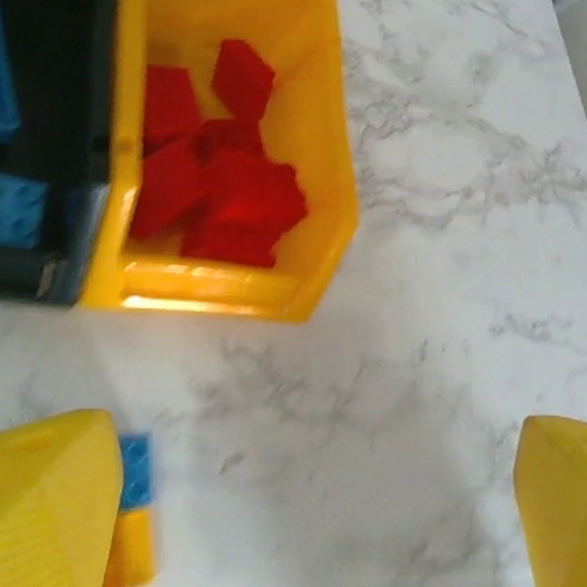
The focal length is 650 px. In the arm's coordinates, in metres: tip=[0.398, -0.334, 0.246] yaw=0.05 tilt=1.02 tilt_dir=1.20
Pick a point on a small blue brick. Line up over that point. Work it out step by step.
Small blue brick: at (137, 495)
Where the gripper would land: (21, 477)
Gap right in the picture: about 0.045 m
Gap up in the picture: about -0.007 m
Picture right, in the arm's axes = (cos(yaw), sin(yaw)) = (cos(0.05), sin(0.05)) = (0.999, 0.050)
Picture up, in the arm's axes = (-sin(yaw), cos(yaw)) = (-0.050, 0.999)
Move = gap right * picture right + gap up * picture up = 0.045 * (0.999, 0.050) + (-0.007) * (-0.050, 0.999) = (0.045, -0.005) m
Target = tip + move = (0.398, -0.334) + (0.045, -0.005) = (0.443, -0.339) m
Distance to move = sqrt(0.045^2 + (-0.005)^2) = 0.045 m
Lined up already (within 0.02 m)? 0.045 >= 0.02, so no
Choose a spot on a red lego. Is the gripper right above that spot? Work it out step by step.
Red lego: at (243, 79)
Where the gripper would land: (21, 477)
Gap right in the picture: about 0.076 m
Gap up in the picture: about 0.212 m
Picture right, in the arm's axes = (cos(yaw), sin(yaw)) = (cos(0.05), sin(0.05)) = (0.999, 0.050)
Picture up, in the arm's axes = (-sin(yaw), cos(yaw)) = (-0.050, 0.999)
Move = gap right * picture right + gap up * picture up = 0.076 * (0.999, 0.050) + 0.212 * (-0.050, 0.999) = (0.065, 0.216) m
Target = tip + move = (0.398, -0.334) + (0.065, 0.216) = (0.463, -0.118) m
Distance to move = sqrt(0.065^2 + 0.216^2) = 0.226 m
Lined up (within 0.02 m)? 0.226 >= 0.02, so no
